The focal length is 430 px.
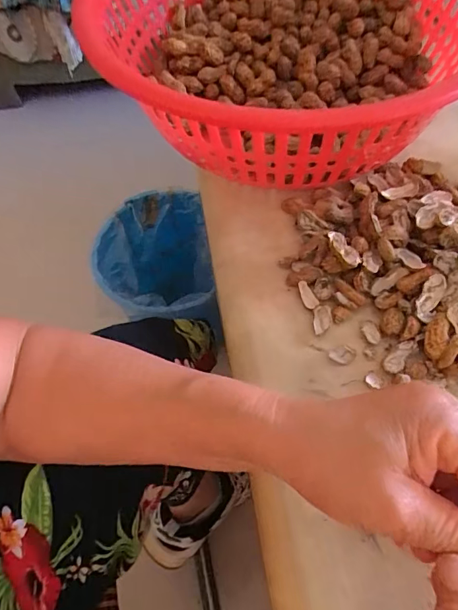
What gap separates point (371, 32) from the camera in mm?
420

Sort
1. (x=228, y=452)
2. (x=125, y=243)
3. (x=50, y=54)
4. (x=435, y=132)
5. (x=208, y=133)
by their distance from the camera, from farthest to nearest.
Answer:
(x=50, y=54) > (x=125, y=243) > (x=435, y=132) > (x=208, y=133) > (x=228, y=452)

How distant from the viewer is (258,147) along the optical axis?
29.4 cm

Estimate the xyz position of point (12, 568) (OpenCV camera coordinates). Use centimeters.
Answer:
(-15.7, 19.1, 32.4)

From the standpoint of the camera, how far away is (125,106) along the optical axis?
1.17 m

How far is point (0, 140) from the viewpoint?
4.698 feet

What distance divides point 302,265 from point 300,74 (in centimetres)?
21.3

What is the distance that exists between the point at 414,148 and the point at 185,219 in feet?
1.46

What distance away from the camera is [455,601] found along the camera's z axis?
0.17 metres

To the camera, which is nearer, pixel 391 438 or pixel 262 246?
pixel 391 438

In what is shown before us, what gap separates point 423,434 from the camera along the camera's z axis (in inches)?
7.00

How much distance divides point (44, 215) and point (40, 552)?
150.4 cm

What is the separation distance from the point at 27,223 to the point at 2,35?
779 millimetres

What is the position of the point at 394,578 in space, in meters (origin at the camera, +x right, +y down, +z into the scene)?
(0.091, 0.150, 0.234)

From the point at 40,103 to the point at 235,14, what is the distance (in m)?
1.06

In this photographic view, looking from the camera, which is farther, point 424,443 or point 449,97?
point 449,97

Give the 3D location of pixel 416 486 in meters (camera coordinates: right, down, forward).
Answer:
(0.080, 0.077, 0.180)

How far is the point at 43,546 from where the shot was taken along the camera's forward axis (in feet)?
1.09

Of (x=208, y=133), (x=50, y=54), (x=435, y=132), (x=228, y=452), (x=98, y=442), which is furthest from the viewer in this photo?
(x=50, y=54)

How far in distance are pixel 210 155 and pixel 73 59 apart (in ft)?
2.87

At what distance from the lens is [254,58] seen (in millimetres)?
434

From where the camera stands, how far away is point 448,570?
0.18 meters

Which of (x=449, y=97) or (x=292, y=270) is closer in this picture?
(x=449, y=97)
